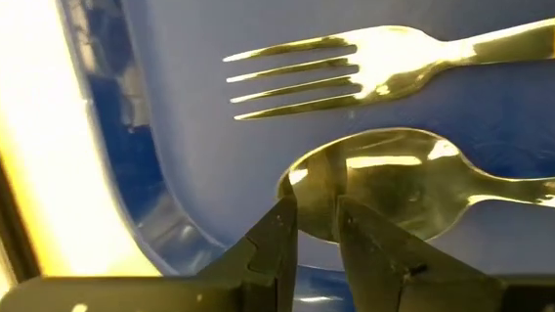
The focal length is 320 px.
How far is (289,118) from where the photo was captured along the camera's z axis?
128mm

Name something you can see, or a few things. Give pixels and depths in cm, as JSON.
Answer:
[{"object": "spoon", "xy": [407, 188], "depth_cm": 10.5}, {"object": "fork", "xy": [368, 67], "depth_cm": 10.7}]

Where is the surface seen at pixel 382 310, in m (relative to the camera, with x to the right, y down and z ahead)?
(0.024, 0.035, 0.071)

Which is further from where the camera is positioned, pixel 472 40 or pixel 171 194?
pixel 171 194

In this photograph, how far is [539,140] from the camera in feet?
0.291

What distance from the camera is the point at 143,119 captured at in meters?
0.166

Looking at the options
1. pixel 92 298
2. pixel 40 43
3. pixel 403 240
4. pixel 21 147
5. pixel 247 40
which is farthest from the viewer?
pixel 21 147

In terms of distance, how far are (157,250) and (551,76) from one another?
17.1cm

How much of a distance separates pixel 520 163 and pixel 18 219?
13.86 inches

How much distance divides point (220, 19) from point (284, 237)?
98 millimetres

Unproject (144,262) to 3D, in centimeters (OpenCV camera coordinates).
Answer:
(-8.7, 7.0, 21.0)

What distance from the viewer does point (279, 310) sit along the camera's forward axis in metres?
0.062

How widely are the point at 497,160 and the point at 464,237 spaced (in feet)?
0.095

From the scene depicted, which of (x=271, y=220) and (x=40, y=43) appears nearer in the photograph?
(x=271, y=220)

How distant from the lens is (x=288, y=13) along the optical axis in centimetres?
11.6

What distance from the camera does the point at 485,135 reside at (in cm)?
9.5

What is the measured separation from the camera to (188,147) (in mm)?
160

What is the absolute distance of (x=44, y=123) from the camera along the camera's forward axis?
0.226 m
